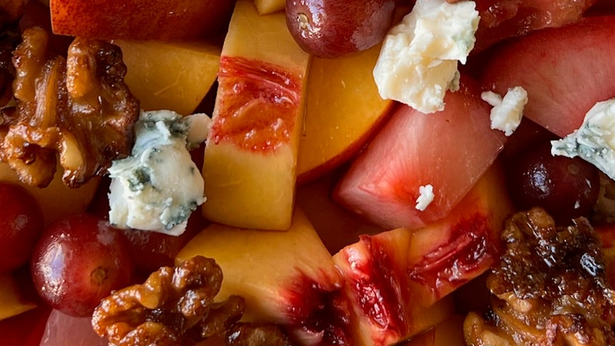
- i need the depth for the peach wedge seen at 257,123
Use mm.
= 310
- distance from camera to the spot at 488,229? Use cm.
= 32
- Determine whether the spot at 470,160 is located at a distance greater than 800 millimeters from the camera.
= no
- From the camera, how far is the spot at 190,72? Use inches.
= 13
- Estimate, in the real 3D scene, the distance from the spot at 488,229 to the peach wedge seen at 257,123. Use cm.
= 5
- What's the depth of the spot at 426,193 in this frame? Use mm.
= 308
